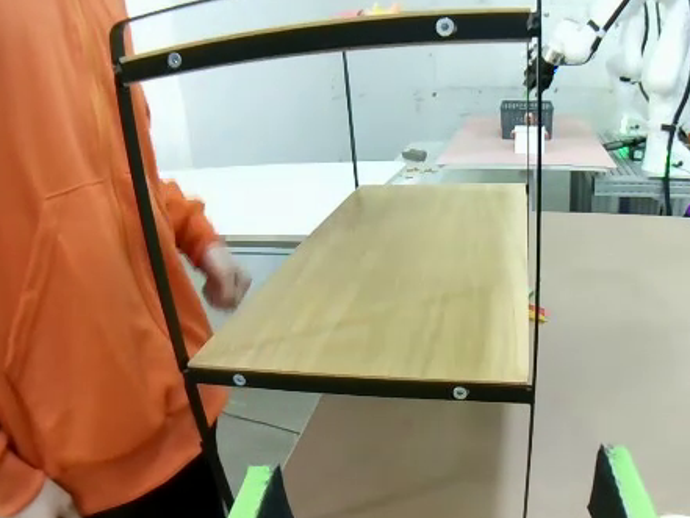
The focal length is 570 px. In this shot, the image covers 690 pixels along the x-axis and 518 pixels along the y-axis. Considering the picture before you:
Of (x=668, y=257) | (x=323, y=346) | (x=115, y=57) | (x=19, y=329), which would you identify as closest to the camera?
(x=115, y=57)

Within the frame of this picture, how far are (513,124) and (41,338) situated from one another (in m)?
2.062

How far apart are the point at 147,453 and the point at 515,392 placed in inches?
15.81

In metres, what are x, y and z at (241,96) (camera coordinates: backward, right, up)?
(-2.325, -0.445, 0.693)

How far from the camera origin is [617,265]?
2.536ft

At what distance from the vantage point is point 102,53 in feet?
1.650

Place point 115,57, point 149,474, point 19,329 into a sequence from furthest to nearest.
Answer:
point 149,474
point 19,329
point 115,57

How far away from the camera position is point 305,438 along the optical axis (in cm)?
49.9

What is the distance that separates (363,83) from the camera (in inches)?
141.75

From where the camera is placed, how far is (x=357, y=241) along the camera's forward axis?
0.496m

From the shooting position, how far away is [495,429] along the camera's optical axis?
1.570 ft

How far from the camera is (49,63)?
1.394 ft

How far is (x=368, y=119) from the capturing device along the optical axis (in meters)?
3.682

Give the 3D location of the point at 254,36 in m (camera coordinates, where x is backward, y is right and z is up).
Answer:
(-0.241, -0.042, 0.100)

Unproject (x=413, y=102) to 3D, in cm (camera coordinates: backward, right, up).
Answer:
(-357.3, 43.4, 102.1)

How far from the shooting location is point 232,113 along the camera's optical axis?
2.256 metres

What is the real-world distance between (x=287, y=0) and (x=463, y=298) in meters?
2.717

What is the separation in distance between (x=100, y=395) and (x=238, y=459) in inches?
53.05

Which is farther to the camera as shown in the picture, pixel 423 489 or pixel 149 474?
pixel 149 474

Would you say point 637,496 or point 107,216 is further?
point 107,216

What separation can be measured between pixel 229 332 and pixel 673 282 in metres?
0.629

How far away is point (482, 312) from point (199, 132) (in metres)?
1.874

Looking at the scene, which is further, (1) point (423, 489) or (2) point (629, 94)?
(2) point (629, 94)
